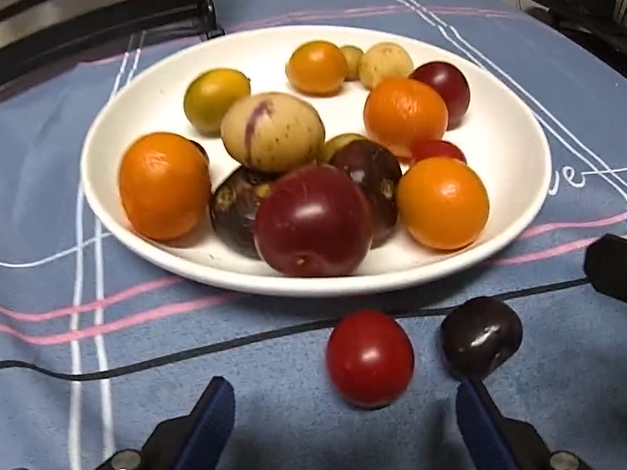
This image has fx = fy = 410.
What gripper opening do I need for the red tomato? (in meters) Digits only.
0.029

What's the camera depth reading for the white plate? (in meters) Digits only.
0.217

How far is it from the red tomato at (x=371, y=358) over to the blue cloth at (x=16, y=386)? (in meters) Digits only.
0.147

